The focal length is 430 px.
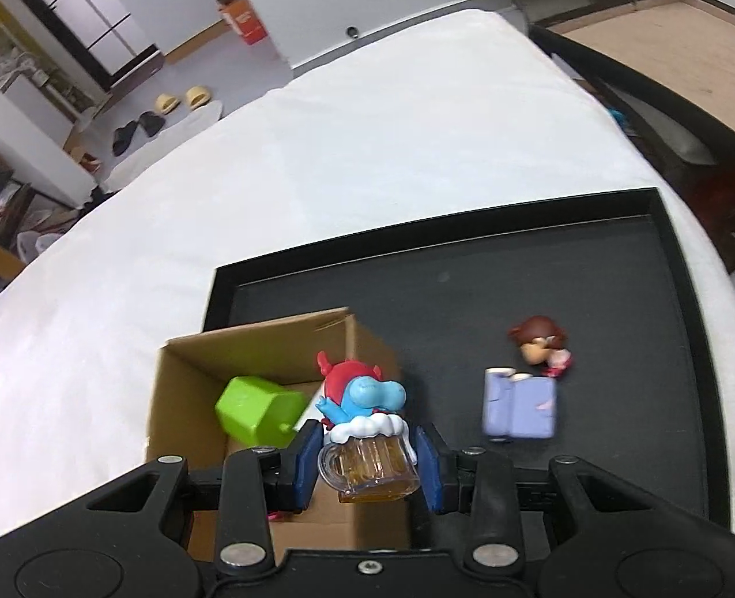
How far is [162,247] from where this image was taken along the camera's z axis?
511mm

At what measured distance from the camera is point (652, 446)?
21.8 centimetres

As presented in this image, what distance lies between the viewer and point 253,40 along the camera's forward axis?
4.892ft

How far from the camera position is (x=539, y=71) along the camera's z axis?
415 millimetres

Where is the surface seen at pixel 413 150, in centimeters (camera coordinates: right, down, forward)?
(4.7, -15.3, 41.7)

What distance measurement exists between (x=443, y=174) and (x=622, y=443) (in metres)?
0.28

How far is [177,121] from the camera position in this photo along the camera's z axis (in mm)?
1464

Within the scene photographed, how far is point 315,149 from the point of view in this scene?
0.48 metres

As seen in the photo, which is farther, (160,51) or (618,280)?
(160,51)

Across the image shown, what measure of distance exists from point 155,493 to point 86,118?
2345mm

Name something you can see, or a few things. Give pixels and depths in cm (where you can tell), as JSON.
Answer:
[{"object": "box", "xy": [197, 374], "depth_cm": 31.1}, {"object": "beer-mug toy", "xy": [372, 460], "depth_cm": 12.1}, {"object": "brown board", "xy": [692, 44]}, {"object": "tray", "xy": [588, 269], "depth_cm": 29.0}, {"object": "brown-haired doll", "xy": [537, 344], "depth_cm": 25.6}, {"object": "lilac block", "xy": [520, 411], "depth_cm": 23.5}]

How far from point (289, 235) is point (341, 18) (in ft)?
3.97

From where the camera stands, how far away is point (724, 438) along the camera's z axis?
0.594 feet

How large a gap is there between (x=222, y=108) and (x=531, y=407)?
1567mm

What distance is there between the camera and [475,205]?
0.36m

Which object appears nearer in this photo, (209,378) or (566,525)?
(566,525)

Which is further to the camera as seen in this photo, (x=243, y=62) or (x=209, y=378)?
(x=243, y=62)

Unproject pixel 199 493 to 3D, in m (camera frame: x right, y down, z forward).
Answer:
(-0.038, 0.043, 0.082)
